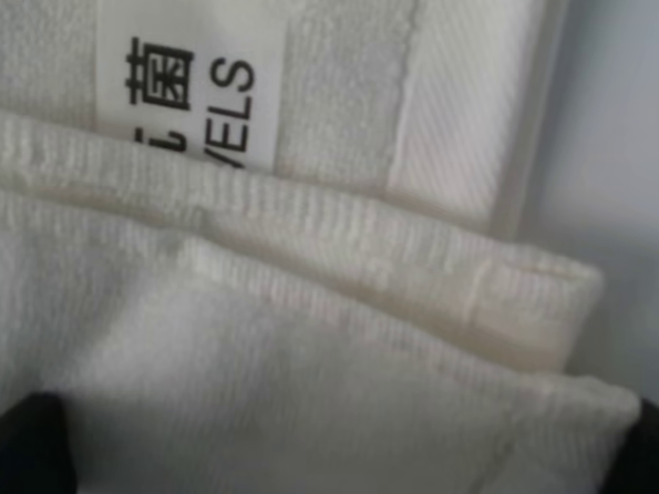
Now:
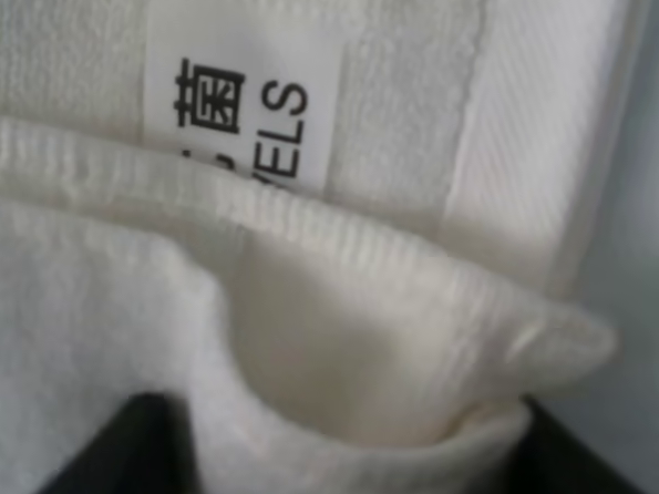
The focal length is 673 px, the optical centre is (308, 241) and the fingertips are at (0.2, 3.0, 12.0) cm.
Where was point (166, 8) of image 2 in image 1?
out of view
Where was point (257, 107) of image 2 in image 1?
[206, 84]
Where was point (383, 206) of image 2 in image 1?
[332, 177]
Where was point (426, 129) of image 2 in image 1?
[368, 103]
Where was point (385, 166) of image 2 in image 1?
[331, 139]
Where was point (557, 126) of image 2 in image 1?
[489, 98]
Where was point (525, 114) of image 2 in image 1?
[459, 87]
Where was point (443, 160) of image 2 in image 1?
[385, 132]
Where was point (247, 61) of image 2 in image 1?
[195, 39]
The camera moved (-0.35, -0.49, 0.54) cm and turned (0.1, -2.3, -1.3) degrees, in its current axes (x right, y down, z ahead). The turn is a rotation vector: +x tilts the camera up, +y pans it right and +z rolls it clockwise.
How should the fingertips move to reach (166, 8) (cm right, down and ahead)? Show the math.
Same point in image 1: out of view, so can't triangulate
Depth ≈ 10.2 cm
Right of the camera = (x - centre x) * depth / focal length = (166 - 308) * 10.2 / 673 = -2.2 cm
Down from the camera = (y - centre y) * depth / focal length = (8 - 241) * 10.2 / 673 = -3.5 cm
Offset = (right, down, depth) - fingertips = (-2.2, -3.5, 10.2) - (0.2, 3.0, 12.0) = (-2.4, -6.5, -1.8) cm
If I closed now, would that point be between the fingertips? no
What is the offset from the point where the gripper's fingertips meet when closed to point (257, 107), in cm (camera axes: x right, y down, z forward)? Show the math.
Same point in image 1: (206, 84)
Lens distortion: small
Corrected for the turn = (206, 84) rotated by (-0.1, 2.3, 1.3) degrees = (237, 84)
Parallax in y = 84 - 107 = -23 px
Pixels from centre = 84 - 241 = -157 px
Depth = (focal length * move down - pixels from centre * move ahead) / parallax = (673 * (-0.49) - (-157) * 0.54) / (-23) = (-329.77 - (-84.78)) / (-23) = -244.99 / (-23) = 10.7 cm
Right of the camera = (x - centre x) * depth / focal length = (257 - 308) * 10.7 / 673 = -0.8 cm
Down from the camera = (y - centre y) * depth / focal length = (107 - 241) * 10.7 / 673 = -2.1 cm
Offset = (right, down, depth) - fingertips = (-0.8, -2.1, 10.7) - (0.2, 3.0, 12.0) = (-1.0, -5.1, -1.3) cm
If I closed now, would that point be between the fingertips? no
